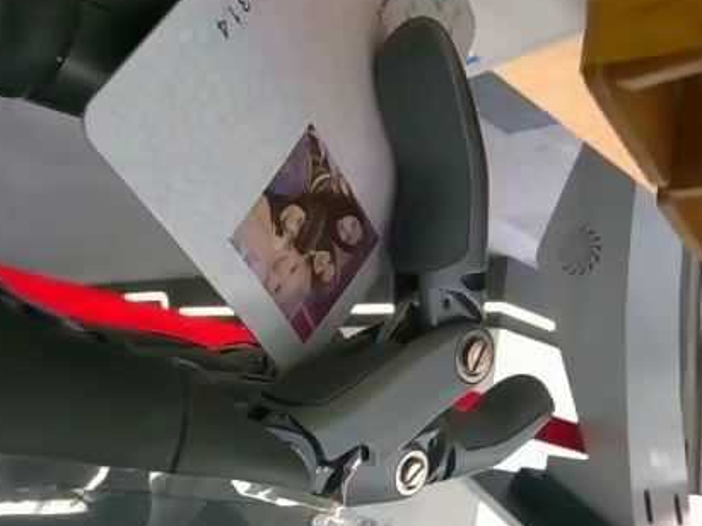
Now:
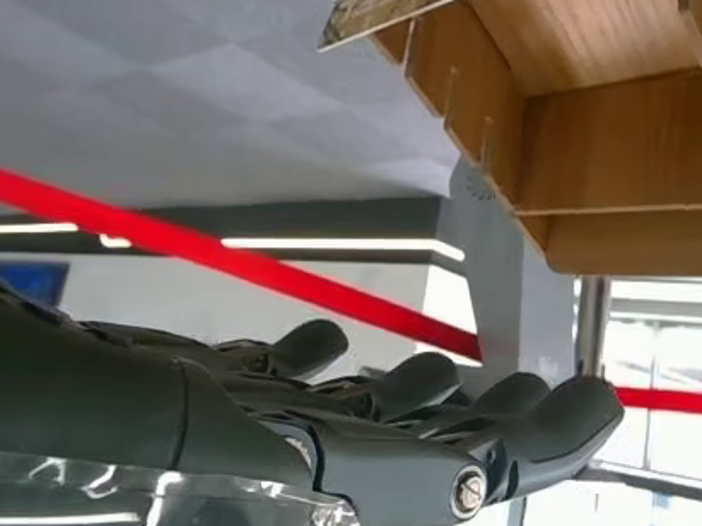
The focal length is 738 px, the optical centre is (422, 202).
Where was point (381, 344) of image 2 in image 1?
hidden
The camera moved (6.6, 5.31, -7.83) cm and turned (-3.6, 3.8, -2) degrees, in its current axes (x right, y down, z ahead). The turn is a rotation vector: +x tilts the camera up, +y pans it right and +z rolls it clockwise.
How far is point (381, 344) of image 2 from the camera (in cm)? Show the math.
Match in image 1: hidden, so can't triangulate
Estimated depth ≈ 342.0 cm
